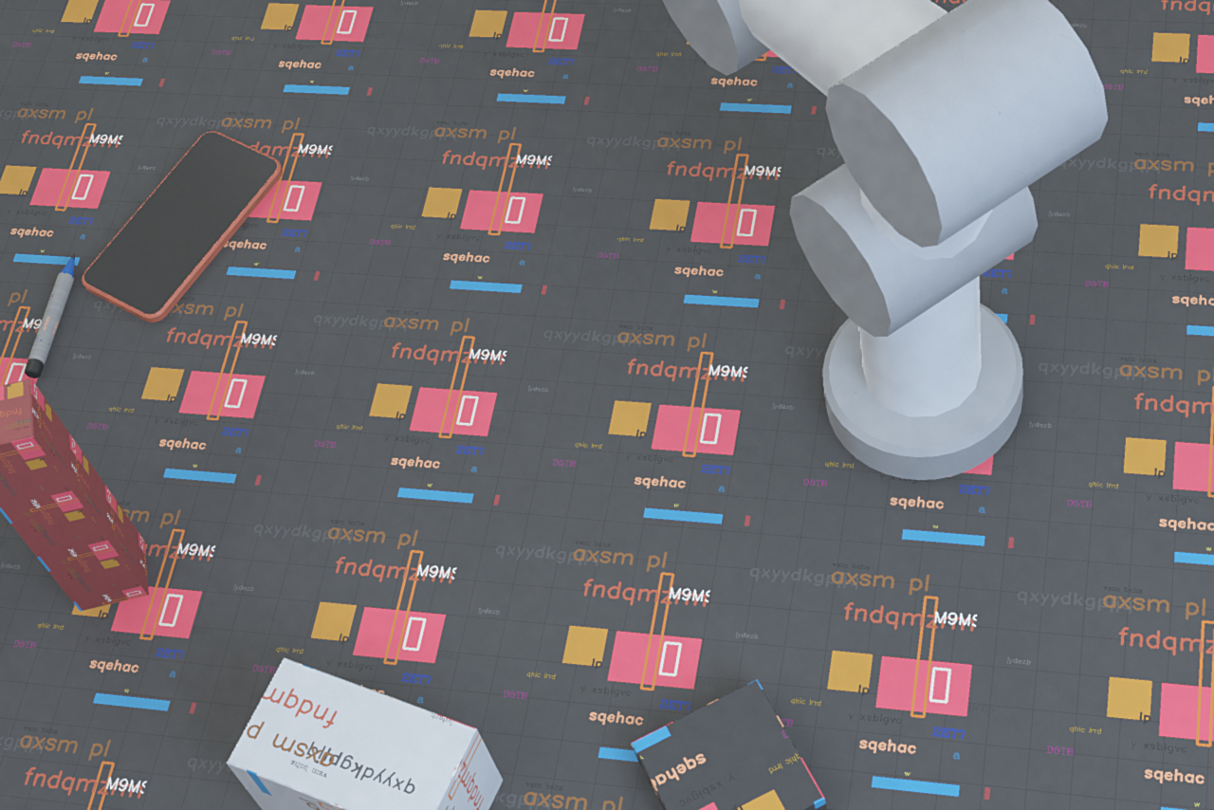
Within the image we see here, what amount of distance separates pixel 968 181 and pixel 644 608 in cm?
39.2

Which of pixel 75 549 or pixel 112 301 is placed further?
pixel 112 301

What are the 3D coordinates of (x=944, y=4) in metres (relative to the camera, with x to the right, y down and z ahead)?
(0.228, -0.270, 1.516)

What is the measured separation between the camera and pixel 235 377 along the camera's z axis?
1.445 meters

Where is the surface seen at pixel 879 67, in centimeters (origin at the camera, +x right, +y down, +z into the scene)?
(12.6, -15.6, 103.6)

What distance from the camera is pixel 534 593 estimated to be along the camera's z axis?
4.364ft

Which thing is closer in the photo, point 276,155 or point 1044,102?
point 1044,102

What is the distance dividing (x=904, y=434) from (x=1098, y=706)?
0.191 metres

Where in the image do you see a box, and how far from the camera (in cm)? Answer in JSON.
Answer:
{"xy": [64, 505], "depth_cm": 127.0}

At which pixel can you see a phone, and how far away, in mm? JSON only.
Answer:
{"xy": [182, 226], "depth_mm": 1506}

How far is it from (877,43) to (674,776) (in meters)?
0.416

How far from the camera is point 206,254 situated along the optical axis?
58.69 inches

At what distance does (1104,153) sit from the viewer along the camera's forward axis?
4.699 ft

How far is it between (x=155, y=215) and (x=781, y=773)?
1.952 feet

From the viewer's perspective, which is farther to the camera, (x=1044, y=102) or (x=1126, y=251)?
(x=1126, y=251)

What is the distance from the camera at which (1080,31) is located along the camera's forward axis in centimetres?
148.6

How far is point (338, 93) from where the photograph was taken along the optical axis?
155.7 cm

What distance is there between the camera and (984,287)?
1.393 metres

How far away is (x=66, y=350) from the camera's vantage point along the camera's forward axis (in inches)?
58.16
